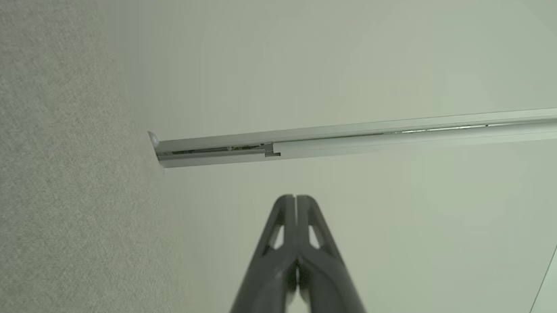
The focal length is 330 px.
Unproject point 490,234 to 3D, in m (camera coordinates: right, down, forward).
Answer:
(0.576, 0.210, 0.843)

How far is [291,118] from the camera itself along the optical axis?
28.39 inches

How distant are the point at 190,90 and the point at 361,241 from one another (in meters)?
0.557

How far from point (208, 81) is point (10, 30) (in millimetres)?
485

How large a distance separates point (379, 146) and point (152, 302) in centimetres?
56.6

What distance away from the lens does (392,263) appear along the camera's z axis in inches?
35.07

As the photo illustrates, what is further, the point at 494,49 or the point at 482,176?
the point at 482,176

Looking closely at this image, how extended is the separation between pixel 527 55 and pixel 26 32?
2.627 feet

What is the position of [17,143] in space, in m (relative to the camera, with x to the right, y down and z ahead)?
(-0.149, -0.007, 0.199)

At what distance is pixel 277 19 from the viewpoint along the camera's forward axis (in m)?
0.637

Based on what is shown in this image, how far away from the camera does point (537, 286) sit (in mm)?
930

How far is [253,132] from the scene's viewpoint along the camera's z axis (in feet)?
2.417

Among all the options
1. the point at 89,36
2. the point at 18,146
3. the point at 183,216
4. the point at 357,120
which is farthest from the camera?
the point at 183,216

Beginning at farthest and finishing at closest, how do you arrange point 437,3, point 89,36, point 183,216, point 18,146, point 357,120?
point 183,216, point 357,120, point 437,3, point 89,36, point 18,146

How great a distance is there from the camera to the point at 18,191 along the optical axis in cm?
19.2

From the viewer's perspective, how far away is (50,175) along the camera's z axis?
0.723 ft

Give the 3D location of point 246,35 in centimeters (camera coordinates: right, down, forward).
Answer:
(-5.8, -22.7, 65.0)

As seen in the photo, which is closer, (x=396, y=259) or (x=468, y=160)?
(x=468, y=160)

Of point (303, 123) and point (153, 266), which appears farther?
point (303, 123)

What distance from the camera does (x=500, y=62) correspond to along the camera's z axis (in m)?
0.655

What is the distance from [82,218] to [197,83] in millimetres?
485

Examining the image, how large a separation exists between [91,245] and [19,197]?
0.234ft

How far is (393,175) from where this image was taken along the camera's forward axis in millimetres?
769
